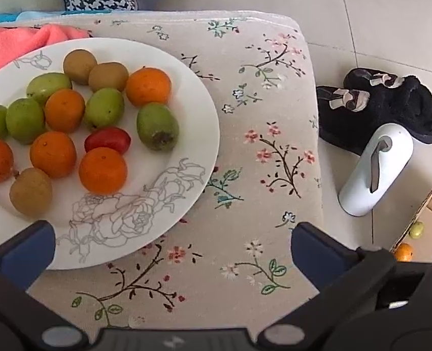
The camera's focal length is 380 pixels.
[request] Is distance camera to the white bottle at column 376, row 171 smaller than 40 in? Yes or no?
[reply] Yes
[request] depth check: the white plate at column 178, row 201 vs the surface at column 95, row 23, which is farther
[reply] The surface at column 95, row 23
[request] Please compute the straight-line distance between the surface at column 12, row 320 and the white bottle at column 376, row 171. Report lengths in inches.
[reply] 20.0 in
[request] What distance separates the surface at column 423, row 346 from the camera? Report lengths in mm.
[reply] 53 mm
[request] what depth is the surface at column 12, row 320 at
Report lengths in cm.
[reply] 5.7 cm
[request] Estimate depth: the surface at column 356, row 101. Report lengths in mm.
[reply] 640 mm
